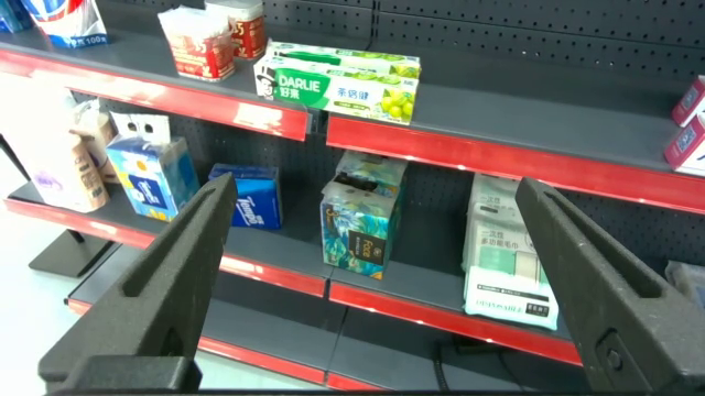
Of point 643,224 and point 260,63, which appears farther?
point 643,224

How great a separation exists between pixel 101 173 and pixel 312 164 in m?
0.55

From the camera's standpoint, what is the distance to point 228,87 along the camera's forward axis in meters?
0.53

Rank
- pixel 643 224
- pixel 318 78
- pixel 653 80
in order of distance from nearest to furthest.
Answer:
pixel 318 78 → pixel 653 80 → pixel 643 224

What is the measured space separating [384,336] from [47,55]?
98.1cm

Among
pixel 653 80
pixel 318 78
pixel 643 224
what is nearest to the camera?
pixel 318 78

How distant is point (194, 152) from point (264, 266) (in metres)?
0.47

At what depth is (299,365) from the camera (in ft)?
3.32

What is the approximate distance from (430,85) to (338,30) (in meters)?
0.26

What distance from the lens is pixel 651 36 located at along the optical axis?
23.49 inches

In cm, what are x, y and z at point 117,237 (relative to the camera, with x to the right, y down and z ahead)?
(-57.8, 7.8, 88.1)

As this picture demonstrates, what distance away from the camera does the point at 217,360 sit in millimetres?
1153

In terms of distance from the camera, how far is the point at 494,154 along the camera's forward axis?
46.6 centimetres

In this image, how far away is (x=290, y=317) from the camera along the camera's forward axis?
3.618 feet

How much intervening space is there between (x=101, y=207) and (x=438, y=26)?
0.90m

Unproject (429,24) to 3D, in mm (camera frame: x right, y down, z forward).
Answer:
(138, -332, 666)

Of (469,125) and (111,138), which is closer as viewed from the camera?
(469,125)

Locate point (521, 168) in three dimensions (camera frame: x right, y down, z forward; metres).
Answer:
(0.213, -0.046, 0.462)

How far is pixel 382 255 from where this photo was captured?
718 mm

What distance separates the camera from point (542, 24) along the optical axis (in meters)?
0.62

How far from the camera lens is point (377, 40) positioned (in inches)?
27.55

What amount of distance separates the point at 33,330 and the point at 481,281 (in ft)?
5.10

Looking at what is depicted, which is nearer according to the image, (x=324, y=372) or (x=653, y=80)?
(x=653, y=80)
